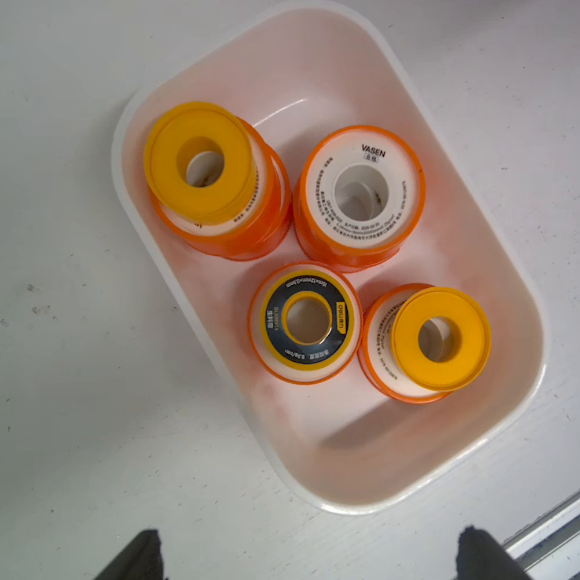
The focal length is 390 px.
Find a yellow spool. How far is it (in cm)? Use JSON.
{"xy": [197, 138], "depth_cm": 20.5}
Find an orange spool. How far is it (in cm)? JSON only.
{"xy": [362, 181], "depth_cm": 23.0}
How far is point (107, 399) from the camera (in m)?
0.260
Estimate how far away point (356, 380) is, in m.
0.263
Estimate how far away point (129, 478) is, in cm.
25.8
